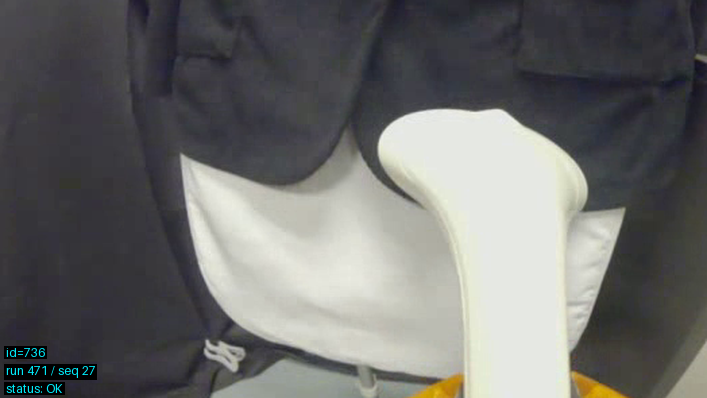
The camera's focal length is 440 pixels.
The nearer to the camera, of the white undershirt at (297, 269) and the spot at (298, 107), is the spot at (298, 107).
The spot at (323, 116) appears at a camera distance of 258 millimeters.
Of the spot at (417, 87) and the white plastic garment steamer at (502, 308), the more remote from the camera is the spot at (417, 87).
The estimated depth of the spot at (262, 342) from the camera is 1513 millimeters.
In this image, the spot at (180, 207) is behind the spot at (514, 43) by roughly 935 millimeters.
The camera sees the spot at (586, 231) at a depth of 236 millimeters.
